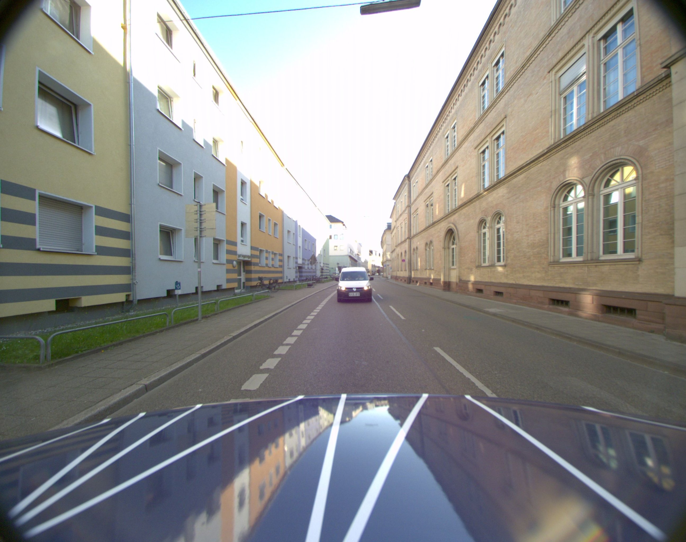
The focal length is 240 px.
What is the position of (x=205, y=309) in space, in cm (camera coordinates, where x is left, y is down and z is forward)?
(546, 142, 947)

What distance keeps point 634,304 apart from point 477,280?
809 cm

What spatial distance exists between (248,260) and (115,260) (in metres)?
9.14

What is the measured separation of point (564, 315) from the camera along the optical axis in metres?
7.99

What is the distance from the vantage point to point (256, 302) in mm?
12212

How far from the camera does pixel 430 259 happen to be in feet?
76.4

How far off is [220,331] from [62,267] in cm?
404

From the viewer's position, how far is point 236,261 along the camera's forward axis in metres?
14.6

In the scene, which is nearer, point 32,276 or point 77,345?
point 77,345

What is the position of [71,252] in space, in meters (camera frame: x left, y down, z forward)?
(7.24, -0.55, 6.39)

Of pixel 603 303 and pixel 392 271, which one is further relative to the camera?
pixel 392 271

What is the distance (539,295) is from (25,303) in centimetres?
1490

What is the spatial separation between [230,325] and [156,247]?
4.54m

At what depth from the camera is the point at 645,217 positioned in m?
5.83

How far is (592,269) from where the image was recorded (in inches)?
282

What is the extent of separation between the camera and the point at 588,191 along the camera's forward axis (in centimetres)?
730

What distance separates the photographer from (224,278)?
1335 cm

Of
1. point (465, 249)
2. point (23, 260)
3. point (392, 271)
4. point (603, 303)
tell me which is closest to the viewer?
point (23, 260)

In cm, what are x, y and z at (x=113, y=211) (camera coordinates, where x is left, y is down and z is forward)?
(696, -187, 726)

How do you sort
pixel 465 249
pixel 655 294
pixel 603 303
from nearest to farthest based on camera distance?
pixel 655 294 → pixel 603 303 → pixel 465 249

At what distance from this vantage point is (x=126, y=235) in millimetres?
7707

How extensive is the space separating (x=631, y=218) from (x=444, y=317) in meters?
5.59

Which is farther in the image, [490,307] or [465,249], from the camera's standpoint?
[465,249]
